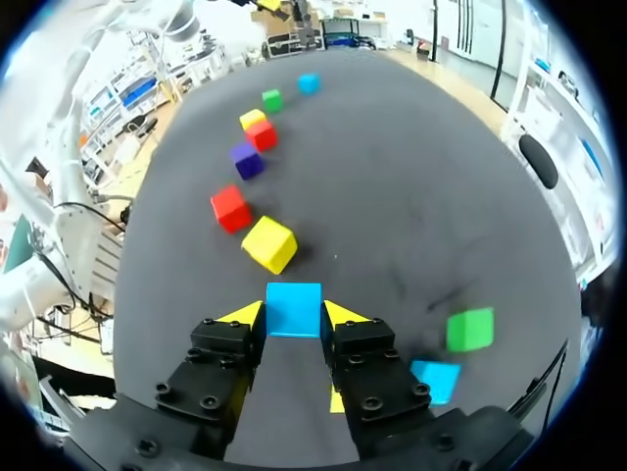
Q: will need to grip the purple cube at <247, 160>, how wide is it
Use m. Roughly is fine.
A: Around 0.03 metres
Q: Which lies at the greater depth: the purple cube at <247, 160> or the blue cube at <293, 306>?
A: The purple cube
